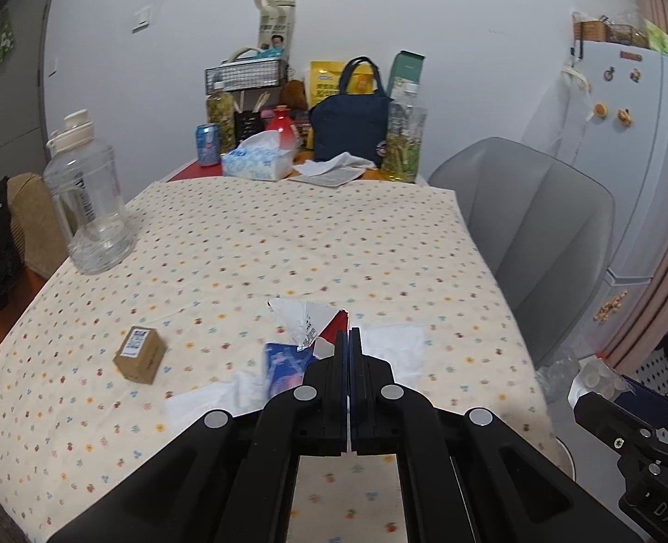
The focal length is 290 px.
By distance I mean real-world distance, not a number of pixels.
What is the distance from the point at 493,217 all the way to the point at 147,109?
1272 millimetres

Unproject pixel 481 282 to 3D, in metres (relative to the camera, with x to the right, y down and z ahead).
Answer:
(0.192, 0.016, 0.337)

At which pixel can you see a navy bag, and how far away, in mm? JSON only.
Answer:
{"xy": [349, 126], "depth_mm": 621}

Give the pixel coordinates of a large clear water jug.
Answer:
(90, 200)

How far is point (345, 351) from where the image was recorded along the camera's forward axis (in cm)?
10.5

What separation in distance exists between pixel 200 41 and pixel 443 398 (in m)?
1.188

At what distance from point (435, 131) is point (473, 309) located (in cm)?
85.8

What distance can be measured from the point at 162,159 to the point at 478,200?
115.5cm

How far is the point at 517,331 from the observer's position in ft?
0.892

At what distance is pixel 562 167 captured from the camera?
0.445m

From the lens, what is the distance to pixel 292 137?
0.635 metres

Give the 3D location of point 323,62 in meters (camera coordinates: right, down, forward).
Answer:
(-0.036, -0.600, 0.662)

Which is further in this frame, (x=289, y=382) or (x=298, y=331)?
(x=289, y=382)

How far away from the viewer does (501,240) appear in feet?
1.860

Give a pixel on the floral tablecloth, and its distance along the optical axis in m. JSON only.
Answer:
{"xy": [298, 237], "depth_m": 0.399}

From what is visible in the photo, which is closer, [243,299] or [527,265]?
[243,299]

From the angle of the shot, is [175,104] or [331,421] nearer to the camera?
[331,421]

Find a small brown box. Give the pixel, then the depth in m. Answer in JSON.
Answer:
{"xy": [140, 354], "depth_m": 0.192}

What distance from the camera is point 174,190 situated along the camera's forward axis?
21.18 inches

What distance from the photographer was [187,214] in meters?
0.446

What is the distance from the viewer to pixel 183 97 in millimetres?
815
